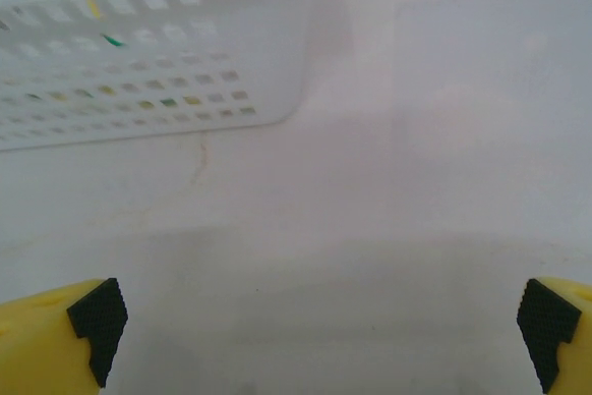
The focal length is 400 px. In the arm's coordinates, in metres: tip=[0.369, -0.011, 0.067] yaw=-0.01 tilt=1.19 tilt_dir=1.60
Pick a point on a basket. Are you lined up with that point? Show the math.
Basket: pixel (176, 36)
Spot straight below the gripper: (336, 359)
Offset right in the picture ≈ -0.043 m
Offset up in the picture ≈ 0.079 m
Picture right, in the arm's axes = (cos(yaw), sin(yaw)) = (cos(-0.01), sin(-0.01)) = (1.000, -0.010)
Picture up, in the arm's axes = (-sin(yaw), cos(yaw)) = (0.010, 1.000)
Move = offset right × picture right + offset up × picture up = -0.043 × (1.000, -0.010) + 0.079 × (0.010, 1.000) = (-0.042, 0.079) m
New position = tip + move = (0.369, -0.011) + (-0.042, 0.079) = (0.327, 0.068) m
Distance to move = √((-0.042)² + 0.079²) = 0.089 m
Lined up (within 0.02 m)? 0.089 ≥ 0.02, so no
